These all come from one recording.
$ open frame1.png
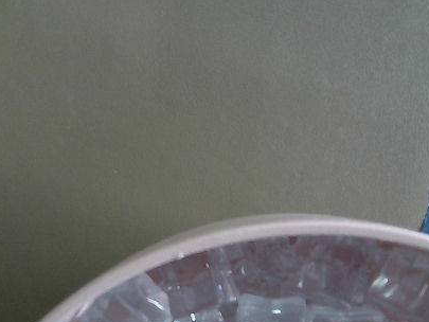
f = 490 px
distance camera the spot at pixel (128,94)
8.3in
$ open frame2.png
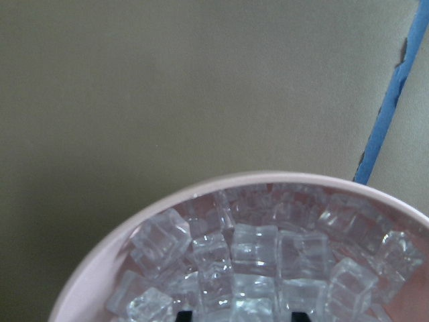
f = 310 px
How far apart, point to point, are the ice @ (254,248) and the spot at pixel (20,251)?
6.9in
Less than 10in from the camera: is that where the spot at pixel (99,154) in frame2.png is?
Yep
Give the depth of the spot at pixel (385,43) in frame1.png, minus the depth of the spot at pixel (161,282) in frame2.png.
1.4in
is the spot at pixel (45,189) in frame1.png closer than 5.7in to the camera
Nope
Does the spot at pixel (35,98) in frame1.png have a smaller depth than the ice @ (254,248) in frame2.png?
Nope
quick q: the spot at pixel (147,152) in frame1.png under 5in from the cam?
Nope
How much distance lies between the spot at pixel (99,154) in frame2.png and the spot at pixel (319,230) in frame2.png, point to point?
5.9in
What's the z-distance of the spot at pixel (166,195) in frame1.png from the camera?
8.5in
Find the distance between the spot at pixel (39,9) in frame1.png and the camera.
8.1in
